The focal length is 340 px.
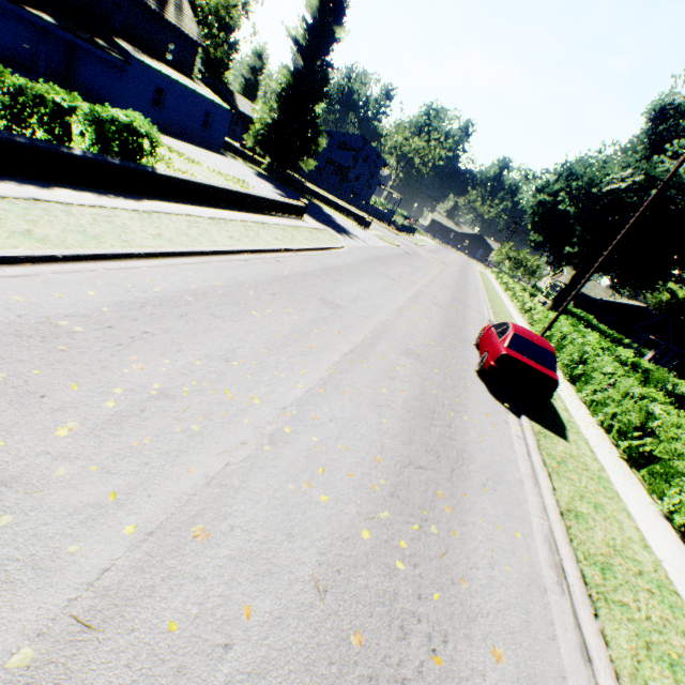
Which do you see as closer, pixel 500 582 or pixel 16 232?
pixel 500 582

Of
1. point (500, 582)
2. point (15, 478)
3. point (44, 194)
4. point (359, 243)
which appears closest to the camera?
point (15, 478)

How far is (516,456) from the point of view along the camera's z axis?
22.8ft

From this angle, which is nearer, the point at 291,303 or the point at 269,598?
the point at 269,598

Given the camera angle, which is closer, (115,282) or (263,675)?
(263,675)

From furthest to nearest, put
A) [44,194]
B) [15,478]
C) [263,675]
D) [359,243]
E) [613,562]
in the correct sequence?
[359,243], [44,194], [613,562], [15,478], [263,675]

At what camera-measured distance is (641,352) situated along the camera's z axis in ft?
151

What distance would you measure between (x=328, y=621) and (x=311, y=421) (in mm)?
2422

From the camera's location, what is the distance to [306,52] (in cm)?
2833

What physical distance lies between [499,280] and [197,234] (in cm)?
5078

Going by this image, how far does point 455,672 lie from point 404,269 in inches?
786

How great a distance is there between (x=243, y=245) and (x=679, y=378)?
44.4m

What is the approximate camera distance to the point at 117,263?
6.23m

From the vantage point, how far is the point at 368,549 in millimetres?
3598

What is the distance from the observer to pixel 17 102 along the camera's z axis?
23.7 ft

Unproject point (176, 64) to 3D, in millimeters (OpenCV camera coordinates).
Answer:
(-14183, -23669, 29188)

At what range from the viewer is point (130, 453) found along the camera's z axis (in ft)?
10.8

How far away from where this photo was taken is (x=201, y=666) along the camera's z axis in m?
2.29

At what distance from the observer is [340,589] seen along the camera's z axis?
10.2 feet

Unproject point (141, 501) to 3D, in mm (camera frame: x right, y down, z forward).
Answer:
(-1745, 1382, 2979)

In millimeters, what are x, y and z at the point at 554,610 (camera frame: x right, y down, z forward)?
(2515, 3174, 4055)

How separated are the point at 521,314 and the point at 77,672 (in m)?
32.6

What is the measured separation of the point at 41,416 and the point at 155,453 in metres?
1.06
